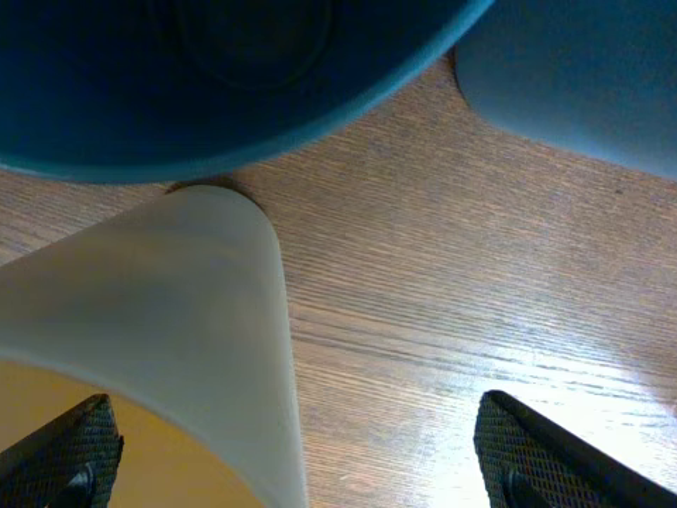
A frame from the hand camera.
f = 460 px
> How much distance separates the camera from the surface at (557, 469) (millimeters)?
The depth is 70 millimeters.
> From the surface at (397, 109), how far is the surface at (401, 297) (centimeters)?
Straight line: 9.0 centimeters.
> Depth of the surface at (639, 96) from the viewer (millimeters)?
That's 104 millimeters.
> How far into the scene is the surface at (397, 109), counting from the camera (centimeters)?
Maybe 20.6 centimeters.
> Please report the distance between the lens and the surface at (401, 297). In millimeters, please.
It's 234 millimeters away.
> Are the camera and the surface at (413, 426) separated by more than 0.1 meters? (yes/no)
yes
